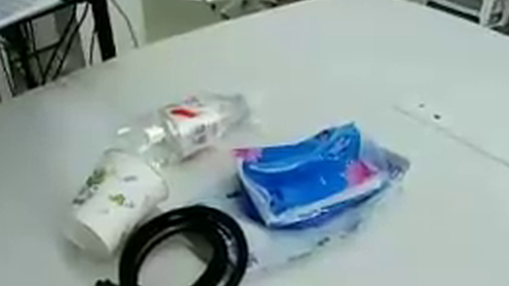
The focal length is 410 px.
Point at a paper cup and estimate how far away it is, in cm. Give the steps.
Position in the image: (124, 187)
Opposite edges: (73, 241), (147, 164)
Span in the image = sqrt((147 - 73)^2 + (241 - 164)^2) = 107 px
Physical span ≈ 9.5 cm
Distance = focal length * physical span / span in the image = 410 * 9.5 / 107 = 36.4 cm
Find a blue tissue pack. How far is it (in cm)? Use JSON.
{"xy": [302, 183], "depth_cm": 38.1}
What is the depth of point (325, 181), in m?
0.39
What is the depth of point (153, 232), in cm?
35.0
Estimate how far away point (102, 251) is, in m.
0.34
